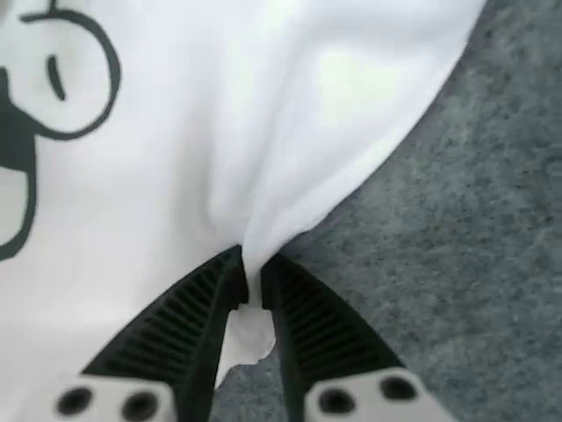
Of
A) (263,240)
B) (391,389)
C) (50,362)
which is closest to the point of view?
(391,389)

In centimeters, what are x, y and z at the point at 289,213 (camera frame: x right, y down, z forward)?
(0.4, 0.2, 12.8)

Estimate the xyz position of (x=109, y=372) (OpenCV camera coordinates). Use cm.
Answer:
(-3.4, 3.4, 8.2)

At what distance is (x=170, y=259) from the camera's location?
0.143 m

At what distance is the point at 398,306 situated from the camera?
150 mm

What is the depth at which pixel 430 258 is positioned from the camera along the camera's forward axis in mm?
140

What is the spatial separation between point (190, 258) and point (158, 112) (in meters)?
0.052

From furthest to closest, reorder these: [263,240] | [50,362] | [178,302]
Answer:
[50,362]
[263,240]
[178,302]

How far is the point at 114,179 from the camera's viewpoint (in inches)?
5.23

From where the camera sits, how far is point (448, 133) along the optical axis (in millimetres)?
122

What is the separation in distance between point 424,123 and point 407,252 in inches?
1.81

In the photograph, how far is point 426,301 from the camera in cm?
14.8

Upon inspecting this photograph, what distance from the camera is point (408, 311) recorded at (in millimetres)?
150

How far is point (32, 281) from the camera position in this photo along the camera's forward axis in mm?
146

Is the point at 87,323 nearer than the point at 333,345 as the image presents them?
No

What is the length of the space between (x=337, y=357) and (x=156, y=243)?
8.0 centimetres

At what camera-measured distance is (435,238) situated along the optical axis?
0.449ft

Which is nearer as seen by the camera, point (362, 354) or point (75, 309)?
point (362, 354)

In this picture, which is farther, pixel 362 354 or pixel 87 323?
pixel 87 323

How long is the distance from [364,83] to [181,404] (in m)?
0.090

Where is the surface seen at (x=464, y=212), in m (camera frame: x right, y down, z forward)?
(0.062, 0.002, 0.132)

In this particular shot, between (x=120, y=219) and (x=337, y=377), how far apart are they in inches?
3.64
